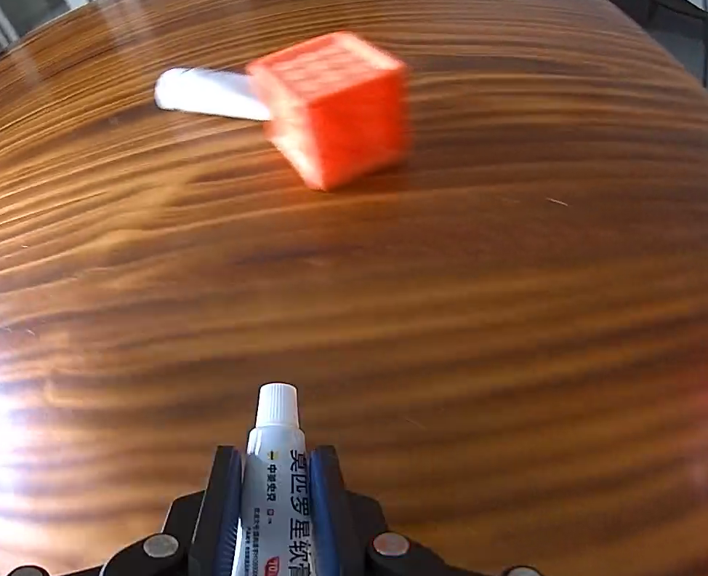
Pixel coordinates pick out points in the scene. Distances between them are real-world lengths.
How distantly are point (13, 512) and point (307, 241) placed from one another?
0.604ft

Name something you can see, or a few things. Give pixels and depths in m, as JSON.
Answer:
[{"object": "white tube", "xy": [202, 93], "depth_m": 0.242}, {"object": "small white-and-green ointment tube", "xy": [276, 548], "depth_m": 0.096}, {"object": "orange cube", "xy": [333, 111], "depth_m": 0.184}]

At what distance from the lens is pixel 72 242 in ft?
0.710

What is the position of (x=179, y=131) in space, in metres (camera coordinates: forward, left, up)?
(0.257, 0.106, 0.102)

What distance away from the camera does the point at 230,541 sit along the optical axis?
0.296ft

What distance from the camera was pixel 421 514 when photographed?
0.442 feet

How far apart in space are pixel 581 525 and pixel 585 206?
0.474ft

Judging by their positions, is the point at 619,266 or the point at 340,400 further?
the point at 619,266

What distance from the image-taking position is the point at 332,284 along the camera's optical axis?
0.606 ft

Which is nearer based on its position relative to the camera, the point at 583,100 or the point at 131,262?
the point at 131,262

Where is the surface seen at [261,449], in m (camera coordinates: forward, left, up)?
(0.117, 0.025, -0.045)

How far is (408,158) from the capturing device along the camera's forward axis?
0.727 ft

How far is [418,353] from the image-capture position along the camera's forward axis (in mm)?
166

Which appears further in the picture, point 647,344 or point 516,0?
point 516,0

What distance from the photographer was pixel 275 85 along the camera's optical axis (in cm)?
18.4

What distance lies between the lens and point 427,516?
13.4 centimetres

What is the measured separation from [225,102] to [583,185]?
0.202 m

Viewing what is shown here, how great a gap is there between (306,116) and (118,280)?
0.388ft
